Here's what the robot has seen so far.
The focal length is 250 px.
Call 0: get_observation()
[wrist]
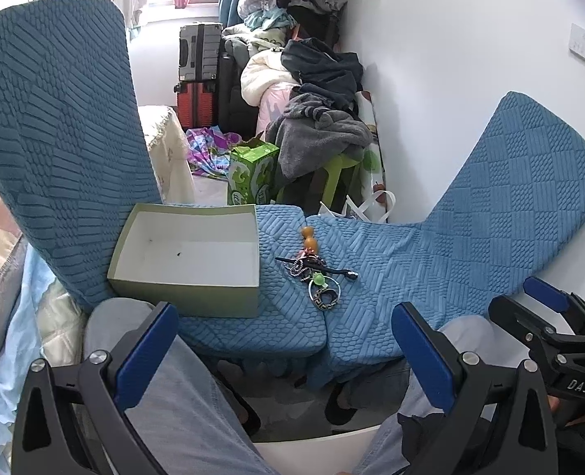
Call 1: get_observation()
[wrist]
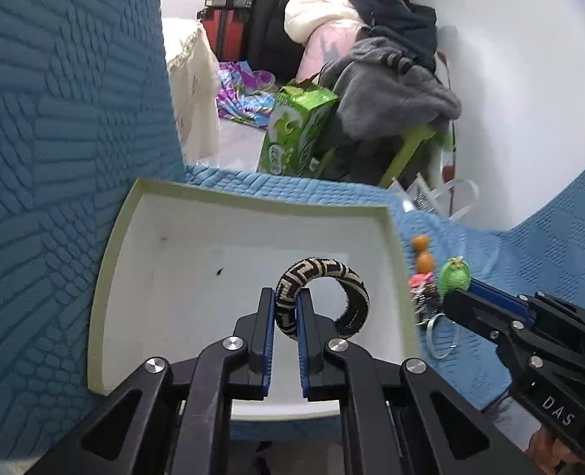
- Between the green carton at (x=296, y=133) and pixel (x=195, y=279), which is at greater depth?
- The green carton at (x=296, y=133).
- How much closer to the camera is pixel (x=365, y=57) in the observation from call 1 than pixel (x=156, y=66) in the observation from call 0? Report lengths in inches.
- 40.3 inches.
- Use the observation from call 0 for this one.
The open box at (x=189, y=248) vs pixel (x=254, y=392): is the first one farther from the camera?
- No.
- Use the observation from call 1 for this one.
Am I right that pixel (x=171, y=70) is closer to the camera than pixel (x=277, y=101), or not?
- Yes.
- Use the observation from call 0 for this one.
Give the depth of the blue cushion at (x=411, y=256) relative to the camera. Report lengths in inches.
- Approximately 23.9 inches.
